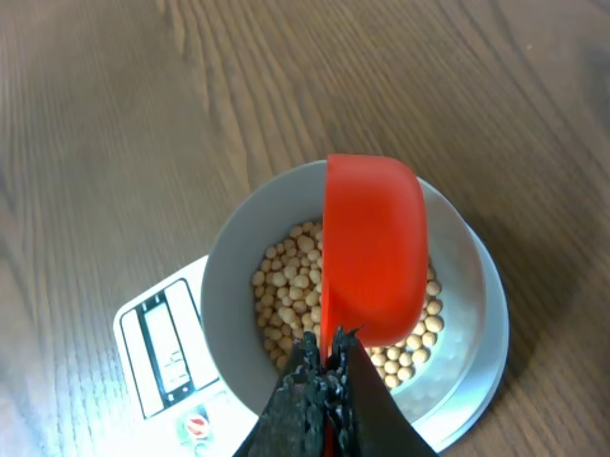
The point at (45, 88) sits 39 centimetres from the camera.
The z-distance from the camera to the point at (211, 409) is 23 centimetres.
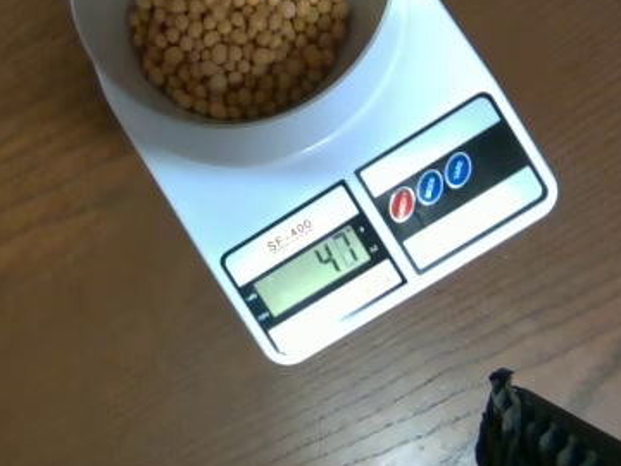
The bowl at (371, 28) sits 20 centimetres from the camera.
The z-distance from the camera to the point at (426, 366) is 28 centimetres.
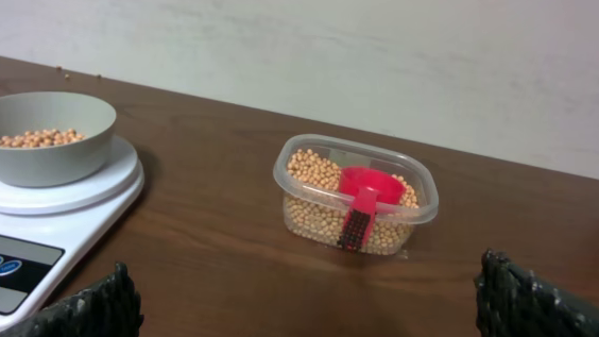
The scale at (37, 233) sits 27 centimetres from the camera.
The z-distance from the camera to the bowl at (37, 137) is 33 centimetres.
